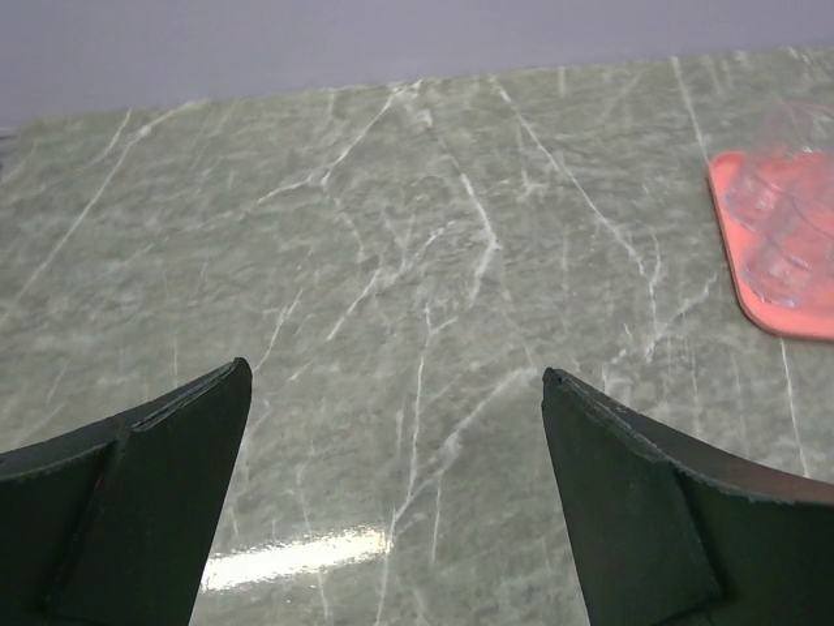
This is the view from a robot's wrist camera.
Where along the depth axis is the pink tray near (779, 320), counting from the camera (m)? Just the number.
0.429
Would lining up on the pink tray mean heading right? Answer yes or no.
yes
